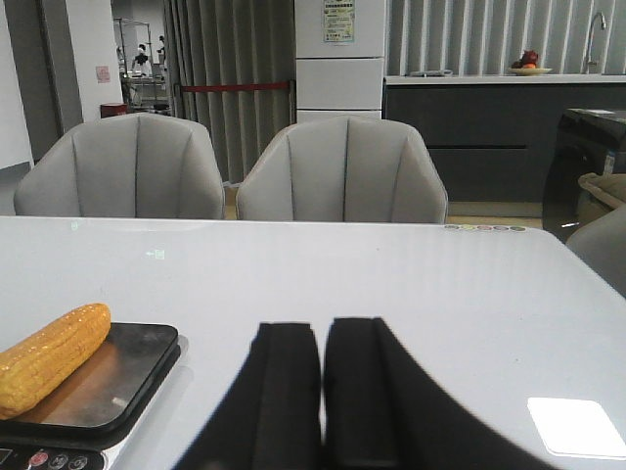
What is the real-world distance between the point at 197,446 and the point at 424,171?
1029mm

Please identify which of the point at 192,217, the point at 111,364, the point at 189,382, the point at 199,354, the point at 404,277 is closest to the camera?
the point at 111,364

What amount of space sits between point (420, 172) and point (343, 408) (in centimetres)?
101.0

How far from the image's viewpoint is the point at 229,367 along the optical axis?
469 millimetres

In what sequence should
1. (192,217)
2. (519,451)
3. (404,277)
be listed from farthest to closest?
(192,217), (404,277), (519,451)

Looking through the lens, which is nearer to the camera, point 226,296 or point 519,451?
point 519,451

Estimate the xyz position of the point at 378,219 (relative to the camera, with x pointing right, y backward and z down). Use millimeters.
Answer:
(163, -1153, -9)

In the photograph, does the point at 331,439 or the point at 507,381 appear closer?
the point at 331,439

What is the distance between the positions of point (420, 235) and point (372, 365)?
74.7 cm

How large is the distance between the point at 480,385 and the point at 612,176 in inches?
55.17

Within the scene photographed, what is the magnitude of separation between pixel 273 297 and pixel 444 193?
560 mm

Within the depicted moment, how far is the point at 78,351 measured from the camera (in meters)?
0.401

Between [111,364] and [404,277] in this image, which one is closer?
[111,364]

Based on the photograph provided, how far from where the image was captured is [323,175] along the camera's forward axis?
3.872ft

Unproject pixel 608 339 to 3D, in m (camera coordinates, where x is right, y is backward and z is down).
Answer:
(0.318, -0.517, 0.123)

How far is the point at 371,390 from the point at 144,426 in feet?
1.185

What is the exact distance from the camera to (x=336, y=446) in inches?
3.20

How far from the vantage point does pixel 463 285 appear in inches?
25.23

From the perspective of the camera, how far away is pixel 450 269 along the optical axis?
2.261ft

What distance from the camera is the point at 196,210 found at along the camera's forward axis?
1.135 m

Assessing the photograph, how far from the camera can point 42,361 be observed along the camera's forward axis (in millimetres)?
365

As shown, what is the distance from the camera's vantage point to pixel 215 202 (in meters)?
1.101

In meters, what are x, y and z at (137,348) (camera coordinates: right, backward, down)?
(-0.156, -0.438, 0.112)
